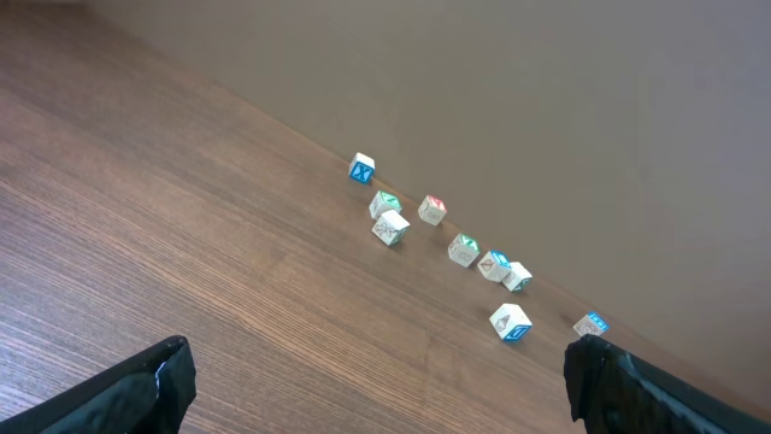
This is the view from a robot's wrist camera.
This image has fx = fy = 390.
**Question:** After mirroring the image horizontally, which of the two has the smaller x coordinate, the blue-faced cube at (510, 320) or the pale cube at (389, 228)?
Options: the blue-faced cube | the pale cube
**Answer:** the blue-faced cube

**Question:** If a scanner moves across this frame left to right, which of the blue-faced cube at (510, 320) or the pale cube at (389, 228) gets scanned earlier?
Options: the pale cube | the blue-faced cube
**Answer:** the pale cube

